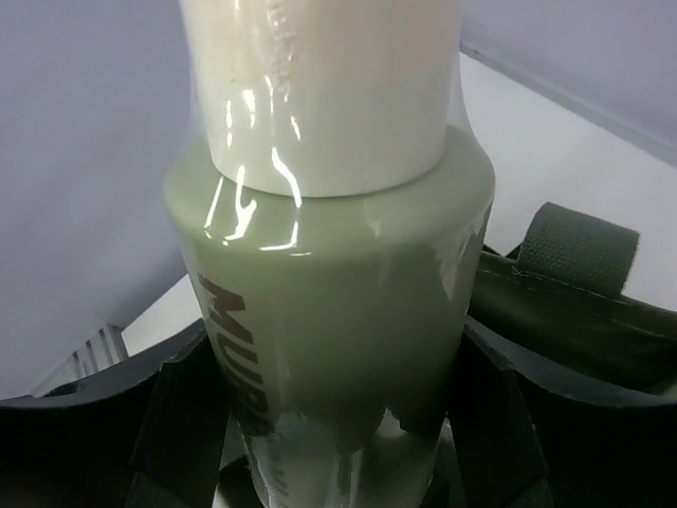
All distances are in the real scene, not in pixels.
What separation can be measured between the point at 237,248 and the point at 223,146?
1.9 centimetres

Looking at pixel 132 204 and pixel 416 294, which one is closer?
pixel 416 294

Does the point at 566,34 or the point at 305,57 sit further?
the point at 566,34

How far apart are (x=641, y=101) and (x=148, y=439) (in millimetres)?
571

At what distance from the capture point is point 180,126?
0.538 meters

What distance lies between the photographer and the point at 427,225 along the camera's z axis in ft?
0.238

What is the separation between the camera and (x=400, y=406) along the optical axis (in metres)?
0.096

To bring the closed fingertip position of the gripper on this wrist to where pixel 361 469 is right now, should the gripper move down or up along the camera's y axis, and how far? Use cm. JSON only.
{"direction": "down", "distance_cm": 3.5}

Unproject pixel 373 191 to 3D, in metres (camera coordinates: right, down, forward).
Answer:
(0.005, -0.012, 0.072)

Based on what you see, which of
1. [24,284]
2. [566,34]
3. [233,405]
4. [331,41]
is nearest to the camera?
[331,41]

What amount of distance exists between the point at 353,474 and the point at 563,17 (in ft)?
1.781

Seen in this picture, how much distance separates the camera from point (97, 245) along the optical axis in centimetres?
58.3

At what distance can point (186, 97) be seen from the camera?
1.701 feet

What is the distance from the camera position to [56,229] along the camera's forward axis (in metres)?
0.533

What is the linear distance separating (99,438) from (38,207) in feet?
1.836

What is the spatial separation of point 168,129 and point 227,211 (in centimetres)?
52.7

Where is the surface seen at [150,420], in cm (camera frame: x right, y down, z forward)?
(-3.8, 3.2, 8.0)

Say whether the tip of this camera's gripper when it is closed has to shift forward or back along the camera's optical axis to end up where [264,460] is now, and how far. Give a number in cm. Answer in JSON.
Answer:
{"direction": "back", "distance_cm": 4.0}

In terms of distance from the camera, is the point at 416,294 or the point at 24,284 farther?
the point at 24,284

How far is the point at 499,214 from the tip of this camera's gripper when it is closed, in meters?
0.405

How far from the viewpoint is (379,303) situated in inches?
2.98

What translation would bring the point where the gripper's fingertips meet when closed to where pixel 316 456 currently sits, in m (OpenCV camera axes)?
(-0.005, 0.029, -0.048)

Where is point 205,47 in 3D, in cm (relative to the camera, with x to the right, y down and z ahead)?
(-2.3, -3.5, 6.8)

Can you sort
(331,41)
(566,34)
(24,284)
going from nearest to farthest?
1. (331,41)
2. (566,34)
3. (24,284)

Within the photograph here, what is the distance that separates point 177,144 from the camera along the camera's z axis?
1.813 ft

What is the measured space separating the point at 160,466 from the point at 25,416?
0.135 ft

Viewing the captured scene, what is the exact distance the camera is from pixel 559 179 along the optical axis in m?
0.488
